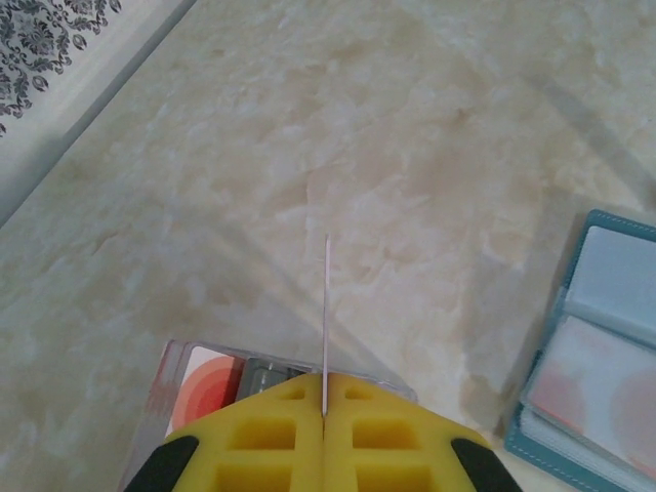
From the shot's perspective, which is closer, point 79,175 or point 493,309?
point 493,309

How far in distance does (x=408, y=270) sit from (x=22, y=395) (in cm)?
29.0

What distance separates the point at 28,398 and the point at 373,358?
0.815 feet

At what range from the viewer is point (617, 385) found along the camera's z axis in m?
0.204

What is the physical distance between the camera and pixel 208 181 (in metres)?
0.341

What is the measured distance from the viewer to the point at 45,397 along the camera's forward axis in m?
0.283

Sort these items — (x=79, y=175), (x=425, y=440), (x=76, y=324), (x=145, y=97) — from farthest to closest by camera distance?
(x=145, y=97) → (x=79, y=175) → (x=76, y=324) → (x=425, y=440)

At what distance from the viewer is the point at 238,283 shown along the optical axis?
292 millimetres

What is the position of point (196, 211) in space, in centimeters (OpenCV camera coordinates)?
(-10.2, -3.1, 33.0)

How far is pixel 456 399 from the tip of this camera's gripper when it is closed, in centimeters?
16.5

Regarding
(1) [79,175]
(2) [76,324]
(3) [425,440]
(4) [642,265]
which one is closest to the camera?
(3) [425,440]

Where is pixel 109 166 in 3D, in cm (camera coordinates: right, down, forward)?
(-19.9, -7.8, 37.6)

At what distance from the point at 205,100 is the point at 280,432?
0.378m

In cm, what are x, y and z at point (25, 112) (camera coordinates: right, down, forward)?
(-28.4, -13.1, 38.2)

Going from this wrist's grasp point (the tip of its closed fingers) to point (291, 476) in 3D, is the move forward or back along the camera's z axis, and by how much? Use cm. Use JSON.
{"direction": "back", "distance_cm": 3.9}

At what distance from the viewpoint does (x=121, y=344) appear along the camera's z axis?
0.289 metres

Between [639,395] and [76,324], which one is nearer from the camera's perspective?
[639,395]

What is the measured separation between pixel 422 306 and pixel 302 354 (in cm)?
8.3

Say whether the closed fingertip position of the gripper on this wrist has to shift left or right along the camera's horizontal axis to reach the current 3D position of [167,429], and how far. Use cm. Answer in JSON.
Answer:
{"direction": "left", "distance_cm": 6.9}

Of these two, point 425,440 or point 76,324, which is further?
point 76,324

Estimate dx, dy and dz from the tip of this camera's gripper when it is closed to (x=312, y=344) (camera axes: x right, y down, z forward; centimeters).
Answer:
(-0.7, 2.8, 16.8)

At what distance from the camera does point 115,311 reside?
0.995 feet

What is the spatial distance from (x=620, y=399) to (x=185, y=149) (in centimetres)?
36.1

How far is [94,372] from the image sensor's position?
0.284 m

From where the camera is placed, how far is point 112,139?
392 mm

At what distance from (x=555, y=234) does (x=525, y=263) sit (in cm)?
2.9

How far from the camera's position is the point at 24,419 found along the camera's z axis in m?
0.279
